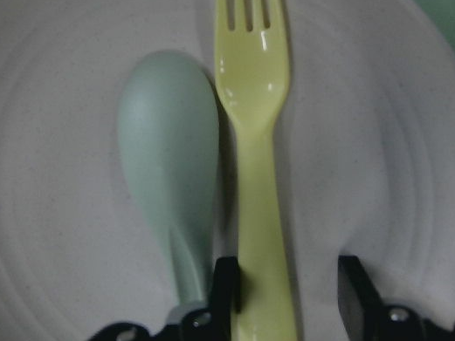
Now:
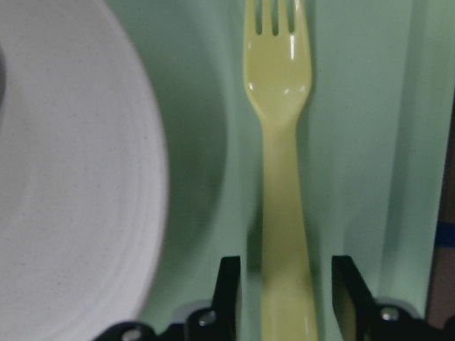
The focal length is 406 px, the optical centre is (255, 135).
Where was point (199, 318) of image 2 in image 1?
on the gripper
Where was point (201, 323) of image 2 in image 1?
on the gripper
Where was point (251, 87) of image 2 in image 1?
moved
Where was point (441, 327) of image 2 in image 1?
on the gripper
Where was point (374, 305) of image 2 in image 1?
on the gripper
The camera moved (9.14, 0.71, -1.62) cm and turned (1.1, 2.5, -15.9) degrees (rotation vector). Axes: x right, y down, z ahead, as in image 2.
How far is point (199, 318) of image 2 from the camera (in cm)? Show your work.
In image 1: it moves with the camera, so can't triangulate
Depth ≈ 11.3 cm
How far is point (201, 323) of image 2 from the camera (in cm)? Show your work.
In image 1: it moves with the camera, so can't triangulate
Depth ≈ 11.2 cm
